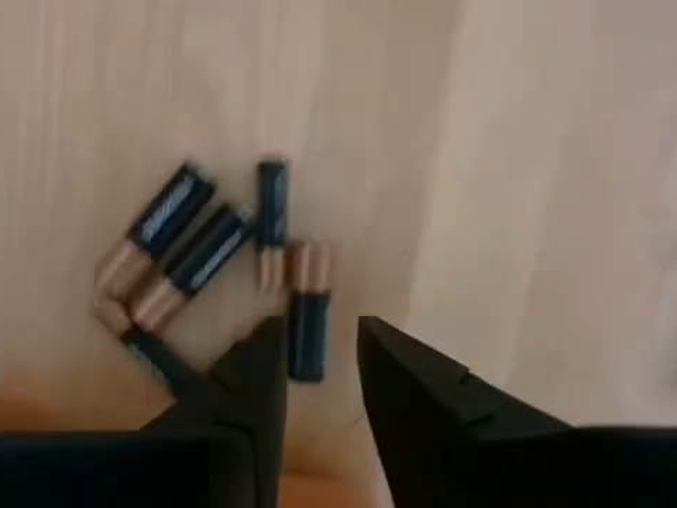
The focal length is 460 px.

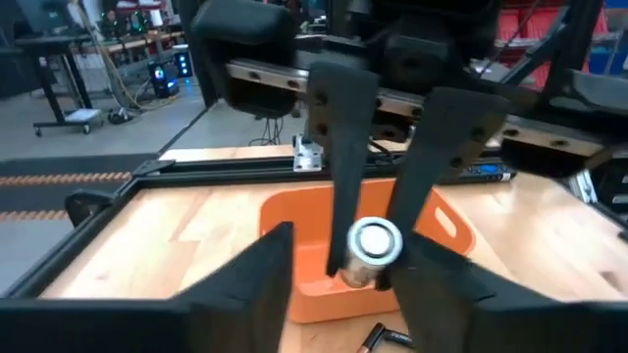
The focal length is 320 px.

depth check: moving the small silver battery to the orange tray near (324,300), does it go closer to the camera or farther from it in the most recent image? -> farther
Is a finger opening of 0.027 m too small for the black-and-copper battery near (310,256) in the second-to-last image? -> no
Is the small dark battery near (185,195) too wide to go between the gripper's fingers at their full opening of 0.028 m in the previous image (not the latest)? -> no
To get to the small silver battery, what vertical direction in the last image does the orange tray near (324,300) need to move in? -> up
